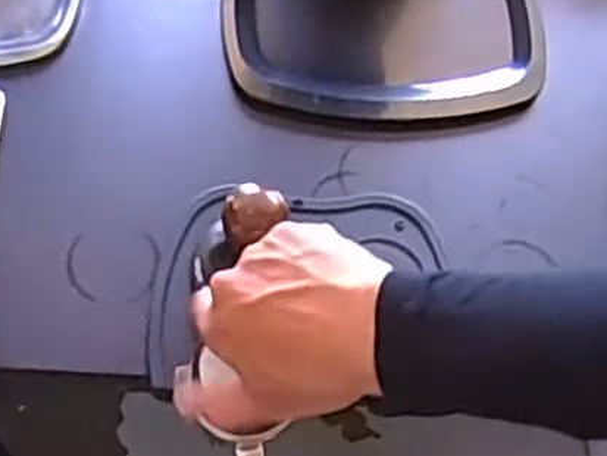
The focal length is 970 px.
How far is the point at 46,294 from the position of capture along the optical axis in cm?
63.5

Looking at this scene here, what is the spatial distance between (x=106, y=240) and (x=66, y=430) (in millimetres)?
914

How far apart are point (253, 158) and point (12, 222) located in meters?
0.175

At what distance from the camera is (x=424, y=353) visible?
0.412m

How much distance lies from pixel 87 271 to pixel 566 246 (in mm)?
338

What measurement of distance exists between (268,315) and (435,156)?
0.285 m

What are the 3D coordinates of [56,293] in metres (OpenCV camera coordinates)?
(-0.166, 0.044, 0.636)

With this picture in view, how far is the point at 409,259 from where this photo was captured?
677 millimetres

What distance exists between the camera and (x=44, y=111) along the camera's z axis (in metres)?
0.698

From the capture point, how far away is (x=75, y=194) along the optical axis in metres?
0.671

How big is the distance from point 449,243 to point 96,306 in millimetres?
247

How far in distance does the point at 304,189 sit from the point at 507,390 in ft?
1.062

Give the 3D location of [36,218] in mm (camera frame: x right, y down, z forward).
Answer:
(-186, -7, 658)

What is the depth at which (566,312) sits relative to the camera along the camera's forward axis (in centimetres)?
38.5

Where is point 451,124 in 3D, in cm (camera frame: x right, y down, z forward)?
(11.0, -7.7, 73.2)

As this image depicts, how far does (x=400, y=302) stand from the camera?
0.419 metres

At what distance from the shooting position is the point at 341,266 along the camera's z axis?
45.8cm

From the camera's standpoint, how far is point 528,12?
2.520ft
